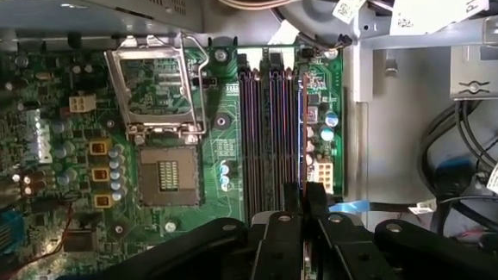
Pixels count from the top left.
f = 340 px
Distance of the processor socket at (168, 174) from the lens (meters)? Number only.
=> 0.230
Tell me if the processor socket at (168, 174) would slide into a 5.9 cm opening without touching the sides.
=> Yes.
